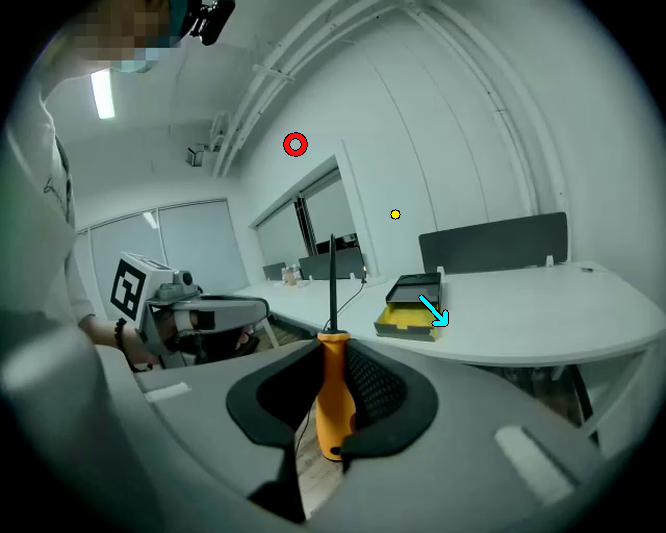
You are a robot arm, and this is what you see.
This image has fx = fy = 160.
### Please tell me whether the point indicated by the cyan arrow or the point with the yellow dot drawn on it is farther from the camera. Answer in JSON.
{"value": "point with the yellow dot drawn on it"}

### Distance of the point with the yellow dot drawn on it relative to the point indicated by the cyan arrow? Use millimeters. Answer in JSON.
{"value_mm": 758}

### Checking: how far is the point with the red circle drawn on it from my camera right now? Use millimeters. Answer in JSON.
{"value_mm": 1401}

